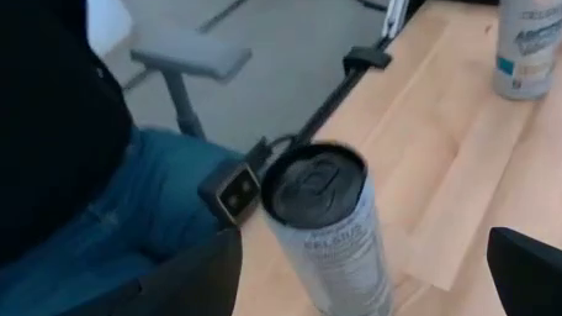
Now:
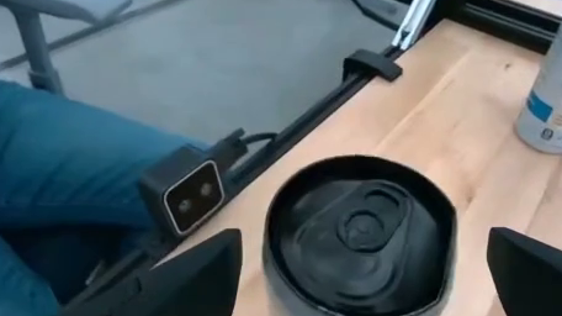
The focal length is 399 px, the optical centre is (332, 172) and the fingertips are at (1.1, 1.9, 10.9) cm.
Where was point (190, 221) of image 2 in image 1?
[239, 210]
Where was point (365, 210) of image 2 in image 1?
[313, 173]
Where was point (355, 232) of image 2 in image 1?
[309, 186]
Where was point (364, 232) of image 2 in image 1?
[314, 184]
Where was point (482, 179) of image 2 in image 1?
[465, 136]
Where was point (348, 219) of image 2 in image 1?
[304, 180]
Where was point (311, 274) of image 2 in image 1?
[287, 210]
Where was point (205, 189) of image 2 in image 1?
[245, 186]
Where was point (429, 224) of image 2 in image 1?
[352, 169]
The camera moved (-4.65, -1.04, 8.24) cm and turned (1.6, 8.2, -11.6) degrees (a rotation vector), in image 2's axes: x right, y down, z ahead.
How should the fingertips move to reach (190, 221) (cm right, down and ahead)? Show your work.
In image 1: (239, 210)
Lens distortion: small
Without the rotation = (239, 210) rotated by (-1.6, -8.2, 11.6) degrees = (169, 197)
Parallax in y = 197 − 221 = -24 px
Pixels from centre = 197 − 172 = 25 px
Depth = (focal length × move down − pixels from centre × move ahead) ÷ parallax = (399 × (-1.04) − 25 × 8.24) ÷ (-24) = (-414.96 − 206) ÷ (-24) = -620.96 ÷ (-24) = 25.9 cm
Right of the camera = (x − centre x) × depth ÷ focal length = (190 − 332) × 25.9 ÷ 399 = -9.2 cm
Down from the camera = (y − centre y) × depth ÷ focal length = (221 − 172) × 25.9 ÷ 399 = 3.2 cm
From the fingertips = (right, down, depth) − fingertips = (-9.2, 3.2, 25.9) − (1.1, 1.9, 10.9) = (-10.3, 1.3, 15.0) cm
Is that point where the fingertips would close? no
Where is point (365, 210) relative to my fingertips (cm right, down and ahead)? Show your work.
In image 1: (313, 173)
Lens distortion: small
Without the rotation = (313, 173) rotated by (-1.6, -8.2, 11.6) degrees = (254, 174)
Parallax in x = 254 − 365 = -111 px
Pixels from centre = 254 − 332 = -78 px
Depth = (focal length × move right − pixels from centre × move ahead) ÷ parallax = (399 × (-4.65) − (-78) × 8.24) ÷ (-111) = (-1855.35 − (-642.72)) ÷ (-111) = -1212.63 ÷ (-111) = 10.9 cm
Right of the camera = (x − centre x) × depth ÷ focal length = (365 − 332) × 10.9 ÷ 399 = 0.9 cm
Down from the camera = (y − centre y) × depth ÷ focal length = (210 − 172) × 10.9 ÷ 399 = 1.0 cm
From the fingertips = (right, down, depth) − fingertips = (0.9, 1.0, 10.9) − (1.1, 1.9, 10.9) = (-0.2, -0.9, 0.0) cm
Is that point where the fingertips would close? yes
